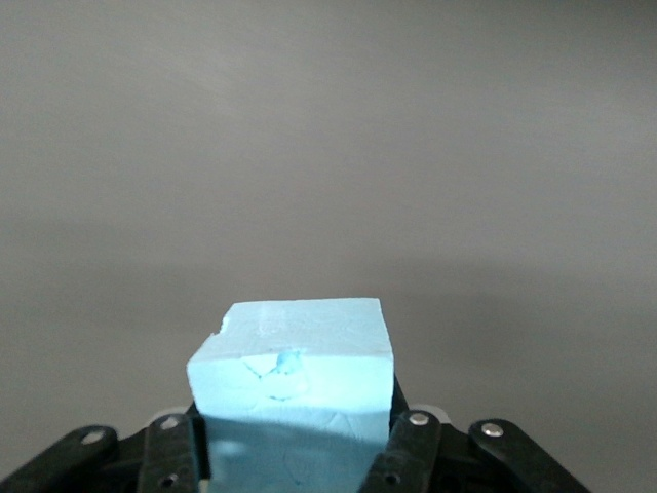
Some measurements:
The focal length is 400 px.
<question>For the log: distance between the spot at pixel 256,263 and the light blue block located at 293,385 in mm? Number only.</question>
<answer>311</answer>
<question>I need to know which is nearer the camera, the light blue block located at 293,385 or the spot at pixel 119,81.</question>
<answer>light blue block located at 293,385</answer>
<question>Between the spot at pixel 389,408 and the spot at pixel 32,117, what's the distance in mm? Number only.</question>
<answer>467</answer>
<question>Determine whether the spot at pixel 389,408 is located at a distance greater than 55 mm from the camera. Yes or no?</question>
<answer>yes</answer>
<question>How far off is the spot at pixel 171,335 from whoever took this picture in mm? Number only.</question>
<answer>444</answer>
